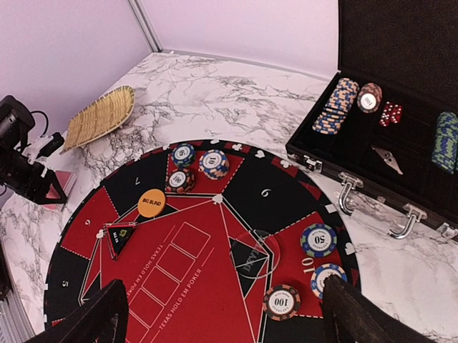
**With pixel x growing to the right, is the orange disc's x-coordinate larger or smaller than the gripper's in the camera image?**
smaller

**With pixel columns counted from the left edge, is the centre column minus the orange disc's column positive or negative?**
positive

